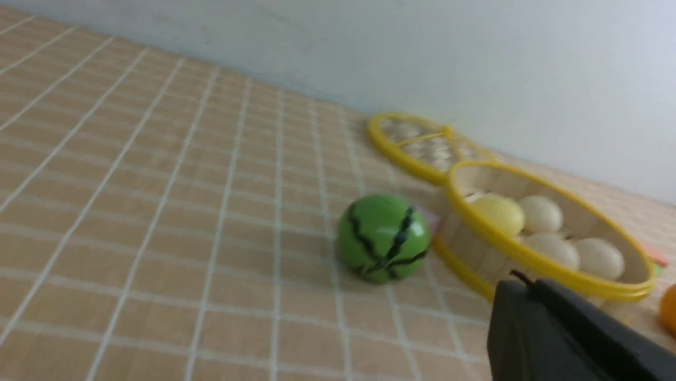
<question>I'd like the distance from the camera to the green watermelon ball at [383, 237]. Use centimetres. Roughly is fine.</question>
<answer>36 centimeters.</answer>
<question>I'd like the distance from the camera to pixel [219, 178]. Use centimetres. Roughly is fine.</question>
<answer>47 centimeters.</answer>
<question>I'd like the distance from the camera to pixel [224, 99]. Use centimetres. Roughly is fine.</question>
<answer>64 centimeters.</answer>
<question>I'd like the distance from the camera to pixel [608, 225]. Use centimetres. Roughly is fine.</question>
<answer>55 centimeters.</answer>
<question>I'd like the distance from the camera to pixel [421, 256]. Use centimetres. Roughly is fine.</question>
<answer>38 centimeters.</answer>
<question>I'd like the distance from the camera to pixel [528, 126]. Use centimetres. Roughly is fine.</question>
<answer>86 centimeters.</answer>
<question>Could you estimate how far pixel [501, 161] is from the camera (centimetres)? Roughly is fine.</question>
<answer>84 centimeters.</answer>
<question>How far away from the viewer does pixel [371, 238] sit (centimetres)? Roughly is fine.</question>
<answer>36 centimeters.</answer>
